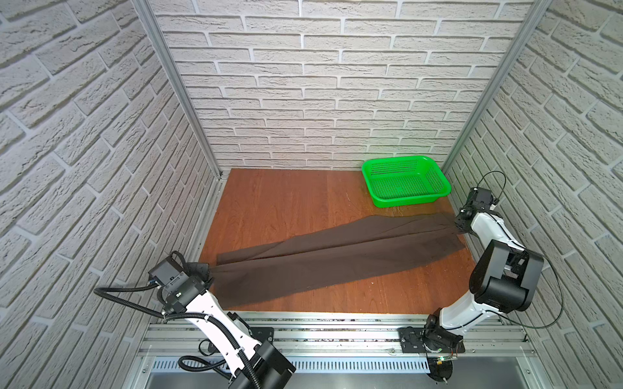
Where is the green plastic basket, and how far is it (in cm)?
(390, 181), 121.6 cm
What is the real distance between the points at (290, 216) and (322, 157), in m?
0.36
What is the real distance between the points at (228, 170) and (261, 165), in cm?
17.7
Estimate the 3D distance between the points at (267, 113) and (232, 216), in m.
0.48
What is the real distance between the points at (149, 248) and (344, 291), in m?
0.68
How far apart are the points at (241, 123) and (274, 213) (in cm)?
43.3
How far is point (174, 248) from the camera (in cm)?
90.0
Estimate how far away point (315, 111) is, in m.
1.02
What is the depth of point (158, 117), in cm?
80.9
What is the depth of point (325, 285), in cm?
86.9
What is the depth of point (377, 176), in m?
1.21
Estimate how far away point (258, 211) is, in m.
1.09
